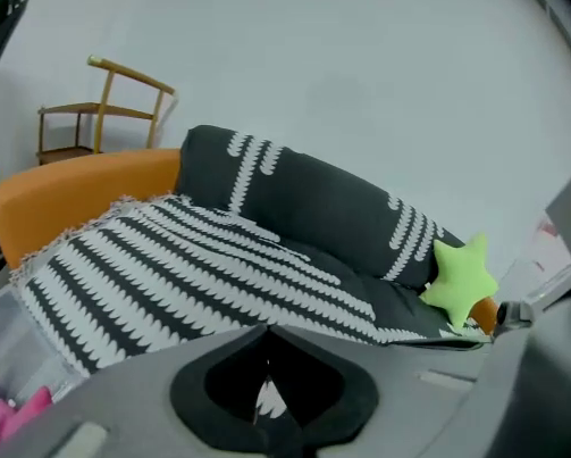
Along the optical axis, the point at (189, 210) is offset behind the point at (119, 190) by 0.16 metres.
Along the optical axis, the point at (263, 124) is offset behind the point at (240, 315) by 0.31 metres.
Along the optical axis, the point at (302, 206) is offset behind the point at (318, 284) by 0.15 metres.
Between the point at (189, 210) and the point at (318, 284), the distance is 0.43 metres.
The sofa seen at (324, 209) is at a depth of 0.56 metres.
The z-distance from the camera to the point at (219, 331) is 0.22 metres.
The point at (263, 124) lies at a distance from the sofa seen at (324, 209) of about 0.37 metres.
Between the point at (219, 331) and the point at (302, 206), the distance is 0.44 metres.
